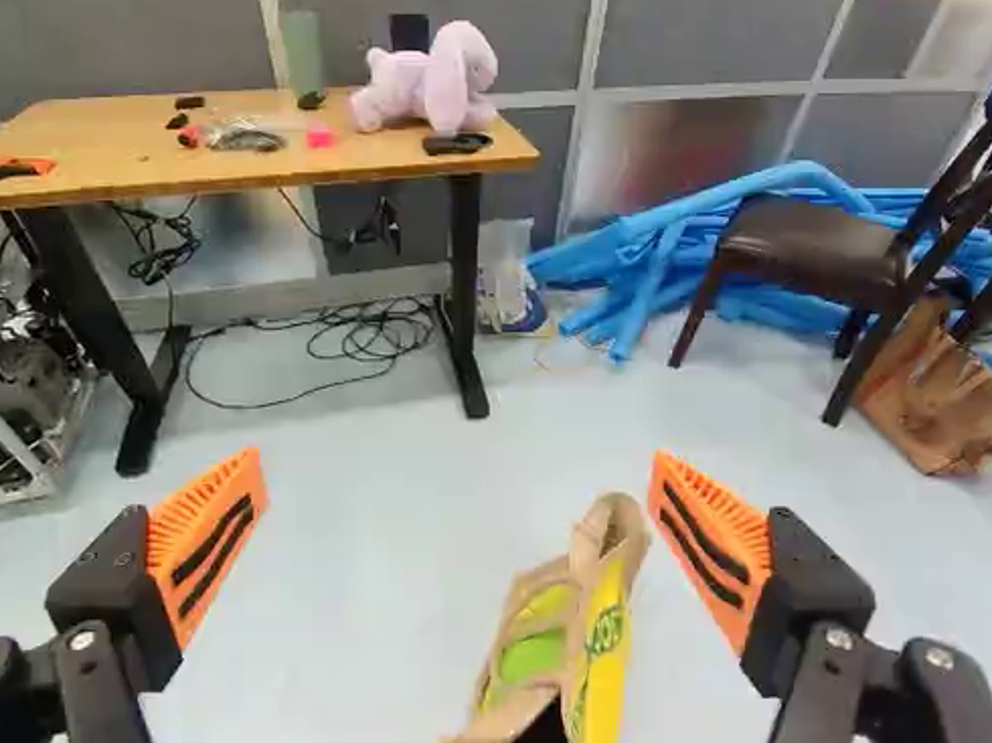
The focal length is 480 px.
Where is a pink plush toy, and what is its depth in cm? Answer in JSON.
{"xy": [456, 77], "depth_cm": 83.6}
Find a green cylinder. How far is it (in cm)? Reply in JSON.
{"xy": [306, 53], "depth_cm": 99.9}
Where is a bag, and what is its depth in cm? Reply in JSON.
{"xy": [598, 634], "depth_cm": 71.3}
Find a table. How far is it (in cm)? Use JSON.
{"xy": [96, 158], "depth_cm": 80.2}
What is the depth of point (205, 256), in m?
1.49
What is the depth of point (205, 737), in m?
0.79
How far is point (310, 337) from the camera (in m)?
1.59
